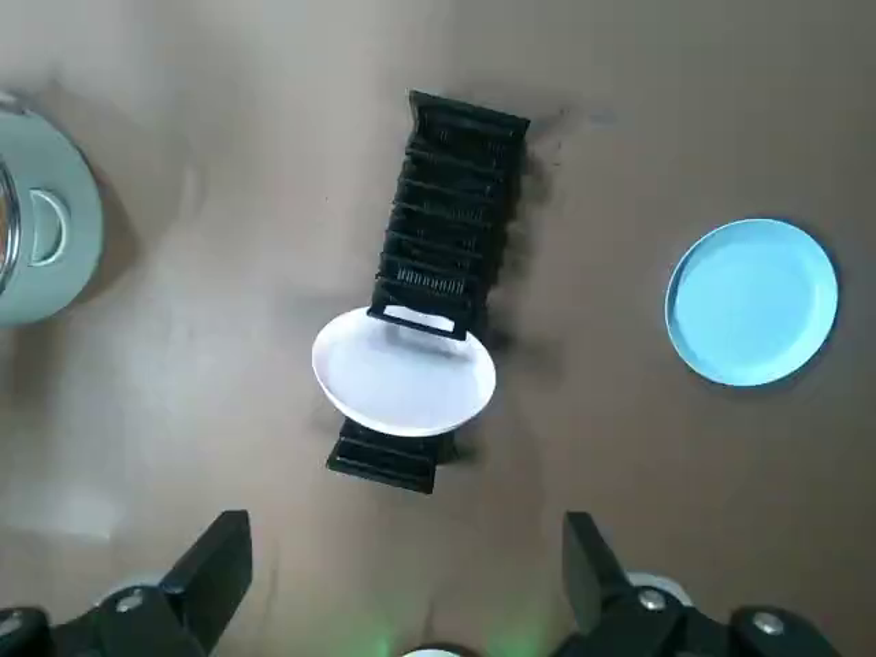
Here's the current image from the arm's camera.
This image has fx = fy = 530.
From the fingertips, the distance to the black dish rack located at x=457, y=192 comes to forty-five centimetres.
